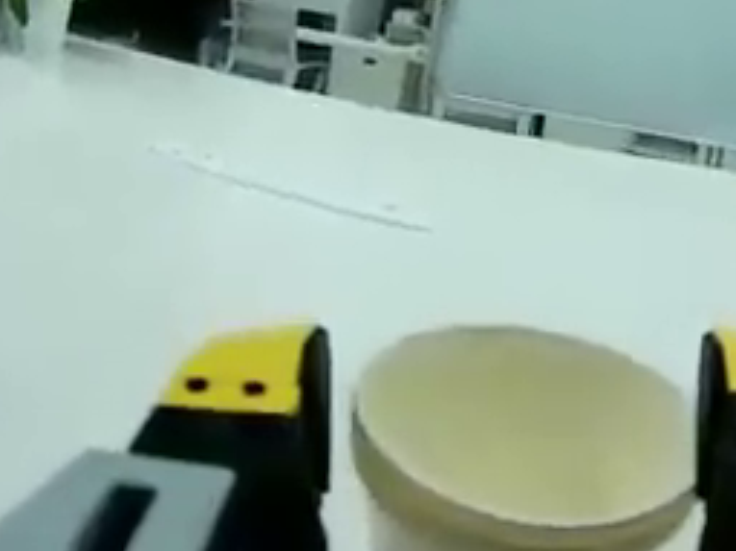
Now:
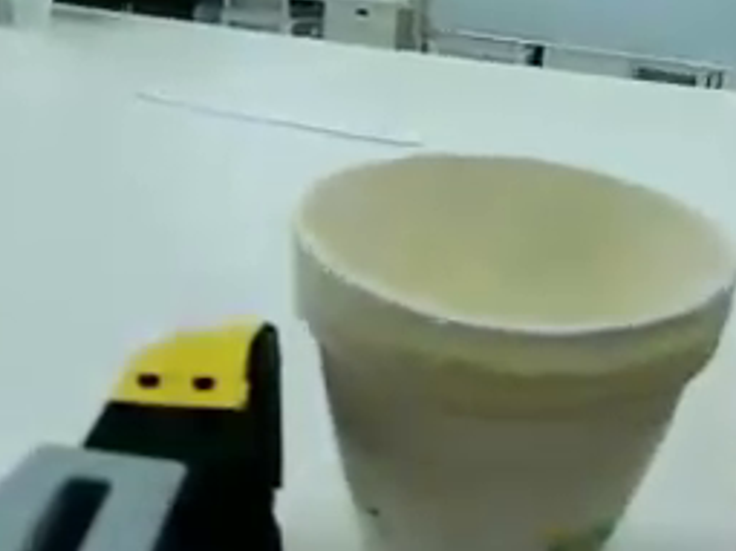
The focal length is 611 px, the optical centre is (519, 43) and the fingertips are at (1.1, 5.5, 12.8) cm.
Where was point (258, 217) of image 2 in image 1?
[264, 288]
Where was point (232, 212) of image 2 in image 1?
[237, 279]
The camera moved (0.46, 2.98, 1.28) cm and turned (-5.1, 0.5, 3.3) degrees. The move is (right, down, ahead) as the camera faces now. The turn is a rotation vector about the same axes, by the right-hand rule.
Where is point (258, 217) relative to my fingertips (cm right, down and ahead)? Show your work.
Match in image 1: (264, 288)
Lens distortion: too large to triangulate
Depth: about 29.4 cm
Right of the camera: about -13.9 cm
Down from the camera: about 9.3 cm
Offset = (right, down, depth) - fingertips = (-13.9, 9.3, 29.4) - (1.1, 5.5, 12.8) = (-15.0, 3.8, 16.6) cm
Would closing now pinch that exact spot? no
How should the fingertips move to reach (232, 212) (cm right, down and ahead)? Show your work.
Match in image 1: (237, 279)
Lens distortion: too large to triangulate
Depth: about 29.6 cm
Right of the camera: about -15.6 cm
Down from the camera: about 9.2 cm
Offset = (right, down, depth) - fingertips = (-15.6, 9.2, 29.6) - (1.1, 5.5, 12.8) = (-16.7, 3.7, 16.8) cm
Would closing now pinch that exact spot? no
